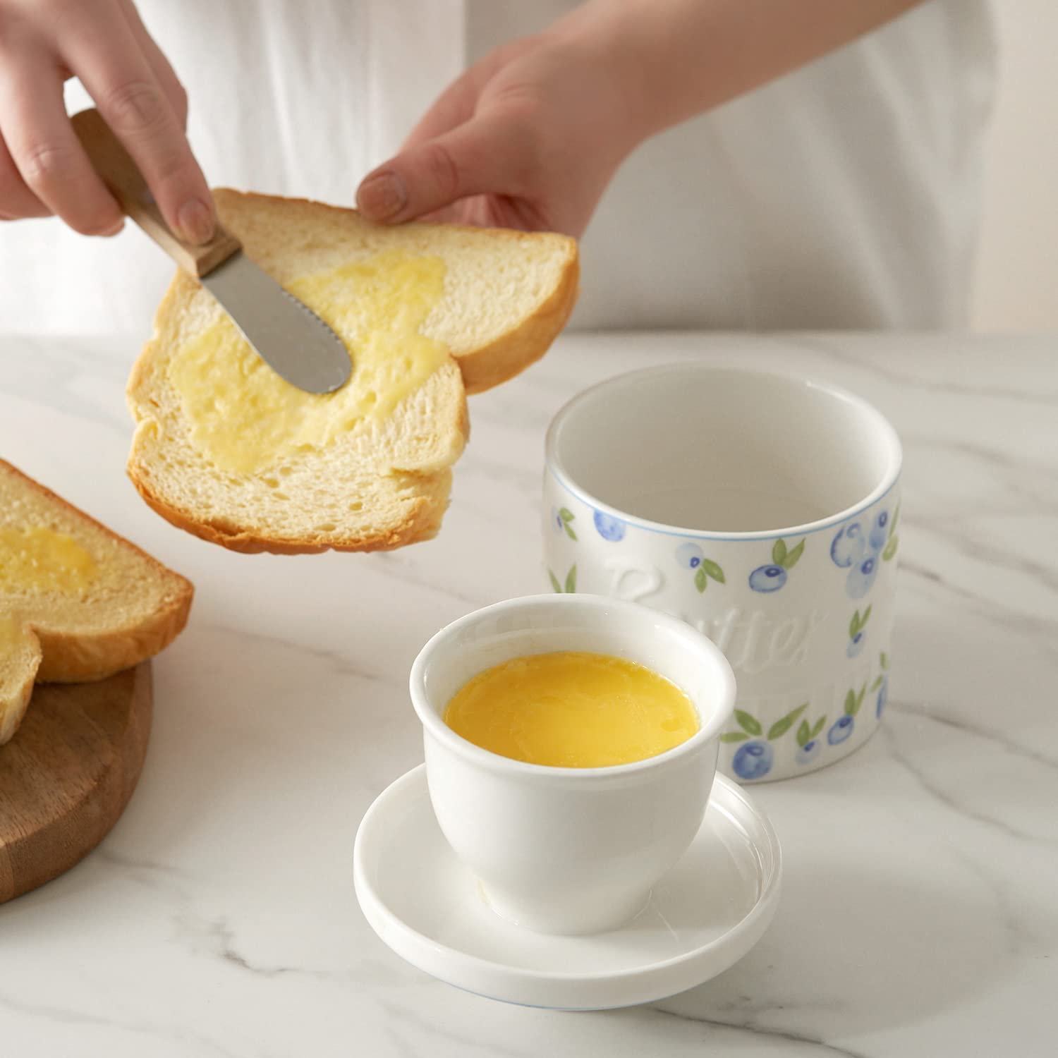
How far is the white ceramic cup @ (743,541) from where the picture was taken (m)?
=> 0.521m
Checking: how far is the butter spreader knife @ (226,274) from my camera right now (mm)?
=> 626mm
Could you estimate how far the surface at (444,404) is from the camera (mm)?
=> 597mm
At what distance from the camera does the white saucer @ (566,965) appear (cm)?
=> 48.8cm
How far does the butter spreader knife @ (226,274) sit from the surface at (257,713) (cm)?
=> 13.9cm
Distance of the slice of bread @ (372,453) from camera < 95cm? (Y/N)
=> Y
